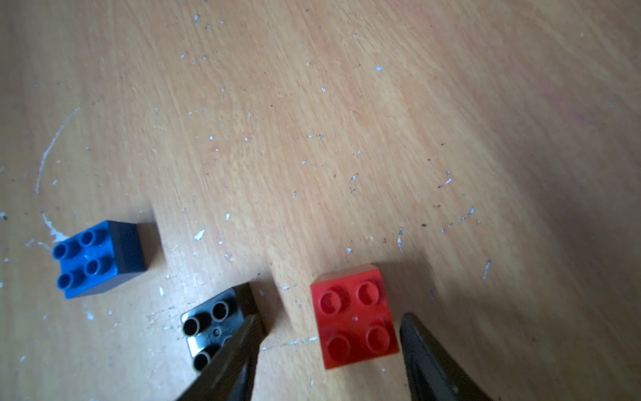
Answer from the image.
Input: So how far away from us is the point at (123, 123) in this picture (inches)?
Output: 6.4
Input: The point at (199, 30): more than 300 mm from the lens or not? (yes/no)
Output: no
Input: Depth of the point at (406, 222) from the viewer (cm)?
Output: 13.4
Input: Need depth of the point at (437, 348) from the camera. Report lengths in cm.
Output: 7.3
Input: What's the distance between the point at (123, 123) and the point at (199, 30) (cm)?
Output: 8.8
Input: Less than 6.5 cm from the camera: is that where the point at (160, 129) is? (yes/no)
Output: no
